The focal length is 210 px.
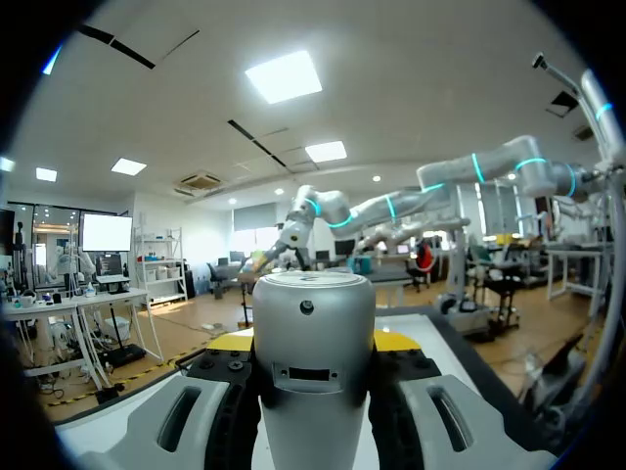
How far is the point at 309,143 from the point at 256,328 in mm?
3256

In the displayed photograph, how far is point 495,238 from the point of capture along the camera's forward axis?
3662mm

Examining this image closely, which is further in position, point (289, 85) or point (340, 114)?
point (340, 114)

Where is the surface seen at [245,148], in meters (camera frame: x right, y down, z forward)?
(-1.102, -1.441, 2.828)

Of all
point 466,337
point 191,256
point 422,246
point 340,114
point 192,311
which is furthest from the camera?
point 191,256

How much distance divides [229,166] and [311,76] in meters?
2.455

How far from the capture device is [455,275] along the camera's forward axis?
1894 mm

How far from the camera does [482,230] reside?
13.653ft

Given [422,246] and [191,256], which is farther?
[191,256]

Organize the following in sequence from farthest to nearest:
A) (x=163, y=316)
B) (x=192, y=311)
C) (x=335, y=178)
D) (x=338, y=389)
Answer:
(x=335, y=178) > (x=192, y=311) > (x=163, y=316) > (x=338, y=389)

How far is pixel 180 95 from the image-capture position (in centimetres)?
135.5

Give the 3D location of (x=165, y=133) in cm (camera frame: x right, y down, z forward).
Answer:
(-197.5, -140.9, 187.8)

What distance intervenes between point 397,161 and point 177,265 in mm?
5533

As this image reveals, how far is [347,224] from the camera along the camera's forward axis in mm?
743

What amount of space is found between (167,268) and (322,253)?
12.444ft

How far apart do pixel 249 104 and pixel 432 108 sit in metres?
2.209

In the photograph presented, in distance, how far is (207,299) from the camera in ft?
14.140

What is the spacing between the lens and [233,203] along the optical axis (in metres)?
5.218

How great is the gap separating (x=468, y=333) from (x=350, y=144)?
3.074 m

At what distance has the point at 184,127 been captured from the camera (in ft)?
6.266

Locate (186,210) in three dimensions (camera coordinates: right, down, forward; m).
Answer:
(-3.507, -0.853, 4.701)

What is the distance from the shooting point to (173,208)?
4.314 metres

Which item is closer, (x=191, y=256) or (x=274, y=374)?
(x=274, y=374)
